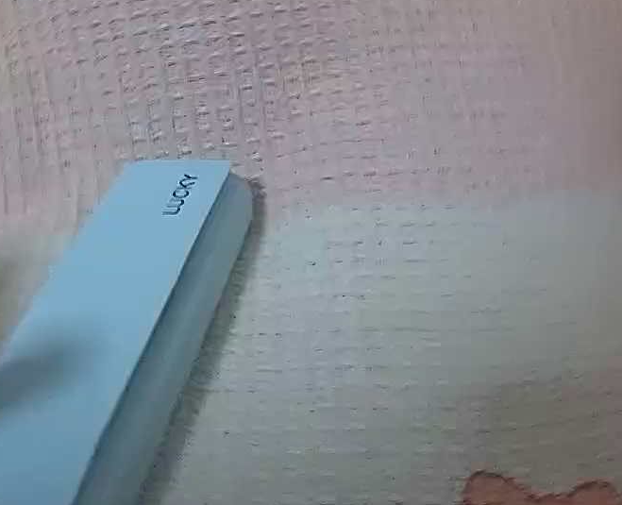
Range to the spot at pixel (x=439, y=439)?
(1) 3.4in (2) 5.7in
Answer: 2
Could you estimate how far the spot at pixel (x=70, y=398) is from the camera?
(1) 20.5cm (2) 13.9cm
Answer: 2
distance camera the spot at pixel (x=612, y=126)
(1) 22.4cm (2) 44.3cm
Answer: 1
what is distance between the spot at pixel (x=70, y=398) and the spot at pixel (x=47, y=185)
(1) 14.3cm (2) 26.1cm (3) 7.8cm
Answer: 1
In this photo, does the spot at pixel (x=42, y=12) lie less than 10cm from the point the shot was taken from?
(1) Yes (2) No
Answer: 2
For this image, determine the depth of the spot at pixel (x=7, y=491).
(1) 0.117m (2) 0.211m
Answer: 1
